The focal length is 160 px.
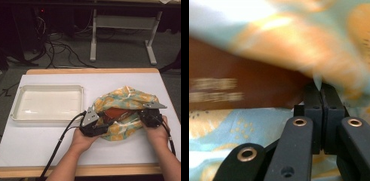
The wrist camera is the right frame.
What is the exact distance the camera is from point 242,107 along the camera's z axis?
0.131 meters

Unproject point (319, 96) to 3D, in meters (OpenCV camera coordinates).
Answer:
(0.022, 0.004, 0.090)

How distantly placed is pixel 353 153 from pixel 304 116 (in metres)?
0.028

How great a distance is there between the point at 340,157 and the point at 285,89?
0.058 metres

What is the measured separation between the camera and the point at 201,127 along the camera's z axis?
12.4 cm

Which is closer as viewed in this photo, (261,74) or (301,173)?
(301,173)

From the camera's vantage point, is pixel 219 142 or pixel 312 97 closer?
pixel 312 97

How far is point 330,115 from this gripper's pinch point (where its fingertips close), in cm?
3.6

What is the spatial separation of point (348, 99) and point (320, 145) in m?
0.045

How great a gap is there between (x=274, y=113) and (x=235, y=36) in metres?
0.061

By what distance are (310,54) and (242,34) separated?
0.142 ft

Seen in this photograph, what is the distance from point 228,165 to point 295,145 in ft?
0.074

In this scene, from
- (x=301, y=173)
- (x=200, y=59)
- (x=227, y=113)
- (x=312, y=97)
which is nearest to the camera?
(x=301, y=173)

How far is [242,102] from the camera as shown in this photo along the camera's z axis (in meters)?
0.125

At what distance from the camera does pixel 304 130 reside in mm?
64

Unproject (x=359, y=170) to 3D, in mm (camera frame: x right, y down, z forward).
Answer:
(27, 27, 51)

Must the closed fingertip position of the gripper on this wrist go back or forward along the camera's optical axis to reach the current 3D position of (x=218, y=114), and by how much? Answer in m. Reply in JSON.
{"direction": "forward", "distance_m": 0.022}

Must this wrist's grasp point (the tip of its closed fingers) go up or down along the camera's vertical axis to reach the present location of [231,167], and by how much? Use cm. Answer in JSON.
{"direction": "down", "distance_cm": 1.8}

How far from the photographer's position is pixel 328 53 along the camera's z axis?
0.309ft

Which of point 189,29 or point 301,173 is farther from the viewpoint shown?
point 189,29

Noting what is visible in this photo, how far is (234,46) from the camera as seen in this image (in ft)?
0.343

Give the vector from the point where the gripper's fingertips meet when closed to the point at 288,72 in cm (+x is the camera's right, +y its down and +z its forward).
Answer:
(-1.9, -1.9, 0.6)

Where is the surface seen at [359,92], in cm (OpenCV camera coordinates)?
(5.3, 0.1, 10.1)

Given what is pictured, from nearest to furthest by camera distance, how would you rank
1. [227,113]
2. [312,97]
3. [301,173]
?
[301,173], [312,97], [227,113]

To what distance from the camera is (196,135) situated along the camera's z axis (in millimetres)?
120

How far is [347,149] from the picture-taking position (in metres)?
0.060

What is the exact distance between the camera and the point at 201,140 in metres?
0.118
